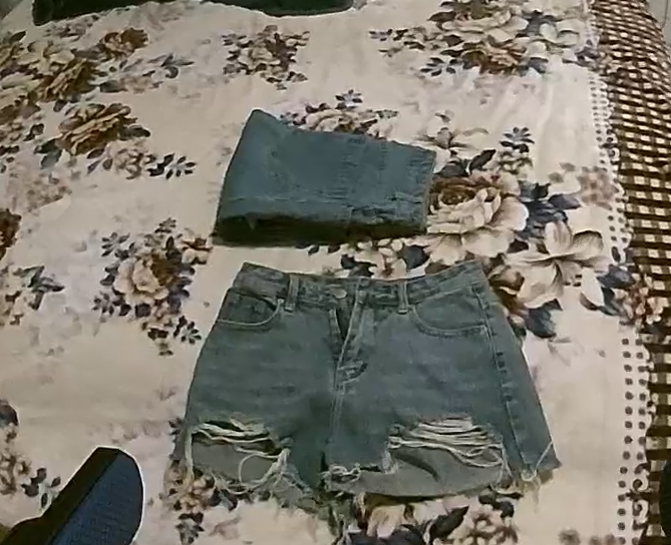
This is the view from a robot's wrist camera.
the depth at the spot at (535, 245)? Tell me briefly. Depth: 891 mm.
The spot at (458, 99) from the spot at (106, 73), distance? Tell me briefly. Somewhere around 804 mm.
Need to know if the spot at (345, 457) is further from the camera than the spot at (236, 246). no
Determine whether the spot at (497, 327) is positioned at a distance of less than 1800 mm from the camera. yes
how much further back is the spot at (106, 73) compared to the spot at (279, 172)
Tell me briefly. About 310 mm further away.
